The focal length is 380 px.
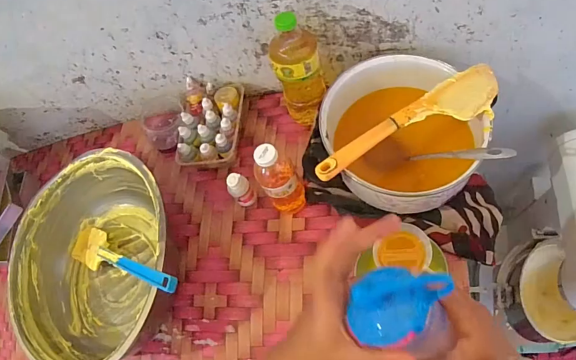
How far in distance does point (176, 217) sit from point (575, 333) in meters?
0.938

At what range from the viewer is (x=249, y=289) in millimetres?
616

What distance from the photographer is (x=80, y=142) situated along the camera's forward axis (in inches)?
35.41

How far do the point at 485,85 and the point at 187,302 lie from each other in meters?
0.605

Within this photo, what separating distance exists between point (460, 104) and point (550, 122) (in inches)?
18.04

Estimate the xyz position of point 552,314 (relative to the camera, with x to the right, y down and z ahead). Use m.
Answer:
(0.711, 0.341, 0.805)

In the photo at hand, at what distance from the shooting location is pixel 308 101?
0.661m

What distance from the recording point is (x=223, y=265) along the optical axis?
641 mm

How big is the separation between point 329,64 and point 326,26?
0.093 meters

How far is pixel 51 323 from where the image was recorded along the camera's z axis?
0.619 meters

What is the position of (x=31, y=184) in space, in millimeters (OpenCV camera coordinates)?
(-664, -23, 826)

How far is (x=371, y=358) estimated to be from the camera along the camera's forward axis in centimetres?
25.3

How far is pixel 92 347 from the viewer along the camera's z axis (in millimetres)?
617

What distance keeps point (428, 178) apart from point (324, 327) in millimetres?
394

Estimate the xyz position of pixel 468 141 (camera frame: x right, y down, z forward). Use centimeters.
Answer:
(29.2, -7.2, 58.1)

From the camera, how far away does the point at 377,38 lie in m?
0.619

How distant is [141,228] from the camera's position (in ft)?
2.304
